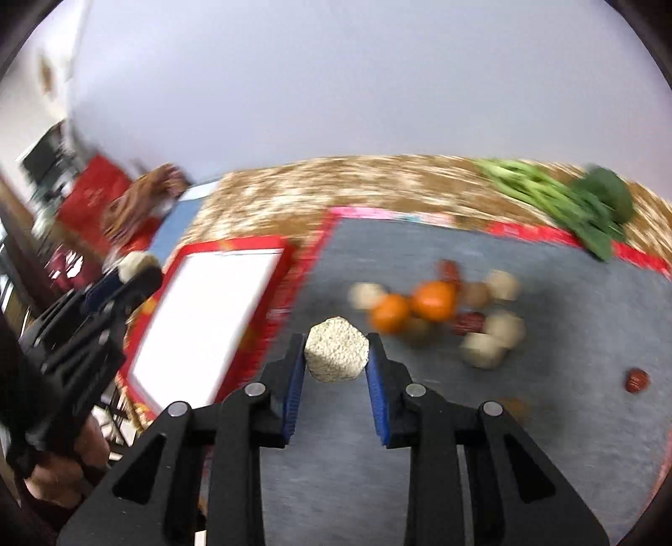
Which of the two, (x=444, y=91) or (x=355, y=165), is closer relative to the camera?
(x=444, y=91)

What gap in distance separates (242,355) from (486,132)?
1.267 ft

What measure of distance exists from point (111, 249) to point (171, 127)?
1.424ft

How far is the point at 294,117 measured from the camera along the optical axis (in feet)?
1.19

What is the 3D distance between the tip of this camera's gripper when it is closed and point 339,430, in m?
0.10

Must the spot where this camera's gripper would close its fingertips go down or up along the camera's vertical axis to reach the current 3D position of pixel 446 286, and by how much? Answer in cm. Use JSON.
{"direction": "up", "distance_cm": 2.9}

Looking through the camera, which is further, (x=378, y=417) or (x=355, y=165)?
(x=355, y=165)

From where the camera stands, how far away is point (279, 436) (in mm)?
64

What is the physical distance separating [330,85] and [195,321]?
380 millimetres

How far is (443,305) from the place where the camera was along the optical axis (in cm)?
18.8

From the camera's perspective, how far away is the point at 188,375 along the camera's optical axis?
0.876 feet

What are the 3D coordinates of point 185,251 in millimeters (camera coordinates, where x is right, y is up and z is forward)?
(-281, 48, 434)

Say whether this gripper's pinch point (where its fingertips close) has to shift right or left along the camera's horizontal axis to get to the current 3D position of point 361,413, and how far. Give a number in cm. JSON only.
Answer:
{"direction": "right", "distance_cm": 2.1}

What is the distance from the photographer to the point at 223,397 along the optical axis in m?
0.22

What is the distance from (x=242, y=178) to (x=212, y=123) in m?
0.15

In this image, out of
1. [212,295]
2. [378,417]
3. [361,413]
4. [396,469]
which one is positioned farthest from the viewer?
[212,295]

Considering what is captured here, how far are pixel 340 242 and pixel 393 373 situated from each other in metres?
0.21

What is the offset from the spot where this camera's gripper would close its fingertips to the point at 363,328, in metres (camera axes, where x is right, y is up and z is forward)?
(0.025, -0.008, 0.092)

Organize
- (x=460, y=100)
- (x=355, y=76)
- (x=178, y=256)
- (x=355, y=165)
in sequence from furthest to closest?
(x=178, y=256), (x=355, y=165), (x=355, y=76), (x=460, y=100)

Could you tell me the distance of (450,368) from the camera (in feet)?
0.58

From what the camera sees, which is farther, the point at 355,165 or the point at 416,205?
the point at 355,165

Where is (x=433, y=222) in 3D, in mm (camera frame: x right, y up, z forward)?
(101, 55, 245)

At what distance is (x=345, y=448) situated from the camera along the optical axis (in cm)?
16.6

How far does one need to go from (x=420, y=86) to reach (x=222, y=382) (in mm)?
400

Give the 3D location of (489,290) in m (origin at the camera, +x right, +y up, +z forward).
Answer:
(0.125, -0.011, 0.181)

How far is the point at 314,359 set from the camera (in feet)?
0.36

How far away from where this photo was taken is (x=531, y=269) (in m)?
0.18
